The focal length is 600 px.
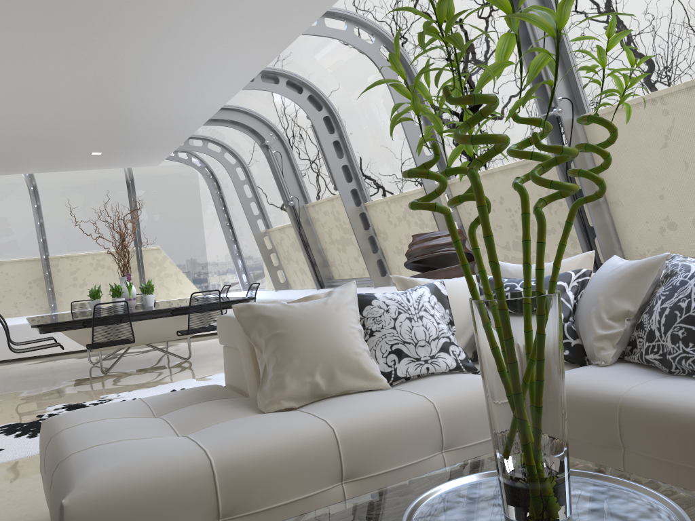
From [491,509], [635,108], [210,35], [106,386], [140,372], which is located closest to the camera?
[491,509]

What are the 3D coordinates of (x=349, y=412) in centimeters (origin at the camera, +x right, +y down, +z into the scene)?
(1, 59, 233)

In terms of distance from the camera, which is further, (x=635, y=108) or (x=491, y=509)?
(x=635, y=108)

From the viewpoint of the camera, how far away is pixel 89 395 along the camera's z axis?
607 cm

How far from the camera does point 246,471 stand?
2002mm

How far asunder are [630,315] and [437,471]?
1355mm

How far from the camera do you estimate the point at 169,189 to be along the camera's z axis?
10809mm

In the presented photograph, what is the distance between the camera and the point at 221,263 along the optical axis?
37.5 feet

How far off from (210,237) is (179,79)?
589 centimetres

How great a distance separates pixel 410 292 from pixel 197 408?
3.76ft

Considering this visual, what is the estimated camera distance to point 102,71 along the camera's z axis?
16.8 feet

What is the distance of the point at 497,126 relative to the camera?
505cm

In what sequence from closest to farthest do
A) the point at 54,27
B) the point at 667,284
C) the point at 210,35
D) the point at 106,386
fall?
the point at 667,284 → the point at 54,27 → the point at 210,35 → the point at 106,386

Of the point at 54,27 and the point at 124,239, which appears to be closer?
the point at 54,27

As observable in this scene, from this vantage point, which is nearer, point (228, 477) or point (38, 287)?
point (228, 477)

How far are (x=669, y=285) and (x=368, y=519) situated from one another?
1.72 meters

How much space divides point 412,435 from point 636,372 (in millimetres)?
954

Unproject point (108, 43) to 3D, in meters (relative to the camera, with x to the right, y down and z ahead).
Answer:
(-1.81, -1.65, 4.57)

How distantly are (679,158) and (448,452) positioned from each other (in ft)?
8.61

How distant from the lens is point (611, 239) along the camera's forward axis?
4.43 meters

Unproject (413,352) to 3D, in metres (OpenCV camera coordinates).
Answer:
(0.30, 0.42, 2.77)

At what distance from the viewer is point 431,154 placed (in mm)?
5705

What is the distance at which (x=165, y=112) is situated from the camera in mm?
6563
